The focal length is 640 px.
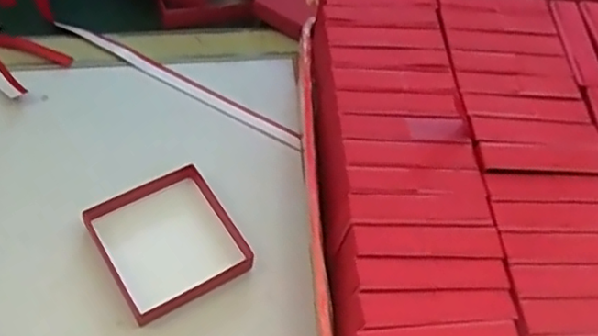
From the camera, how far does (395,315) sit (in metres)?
0.366

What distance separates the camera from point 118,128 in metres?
0.519

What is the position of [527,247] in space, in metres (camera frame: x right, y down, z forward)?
(0.137, 0.048, 0.407)

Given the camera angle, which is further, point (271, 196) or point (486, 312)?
point (271, 196)

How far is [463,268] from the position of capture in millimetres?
391

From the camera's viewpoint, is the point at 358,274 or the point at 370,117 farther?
the point at 370,117

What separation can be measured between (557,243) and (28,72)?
1.428ft

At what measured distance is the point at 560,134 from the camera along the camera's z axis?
1.534 ft

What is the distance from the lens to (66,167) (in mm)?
493

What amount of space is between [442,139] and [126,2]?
1.326 feet

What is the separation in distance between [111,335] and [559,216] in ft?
0.995

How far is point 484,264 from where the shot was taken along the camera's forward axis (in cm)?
39.5

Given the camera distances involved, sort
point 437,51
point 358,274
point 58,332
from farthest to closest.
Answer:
1. point 437,51
2. point 58,332
3. point 358,274

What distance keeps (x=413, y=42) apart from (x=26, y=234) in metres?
0.323

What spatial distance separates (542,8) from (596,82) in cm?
8.2

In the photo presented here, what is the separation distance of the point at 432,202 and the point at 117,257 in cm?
22.0

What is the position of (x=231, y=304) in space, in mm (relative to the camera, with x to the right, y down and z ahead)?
(-48, 97, 456)

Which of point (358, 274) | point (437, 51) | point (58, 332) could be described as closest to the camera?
point (358, 274)

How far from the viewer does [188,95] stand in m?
0.549

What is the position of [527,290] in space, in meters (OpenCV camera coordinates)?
(0.132, 0.071, 0.390)

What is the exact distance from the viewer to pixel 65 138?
19.97 inches

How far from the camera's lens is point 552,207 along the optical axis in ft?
1.407

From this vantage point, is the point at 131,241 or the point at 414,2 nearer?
the point at 131,241
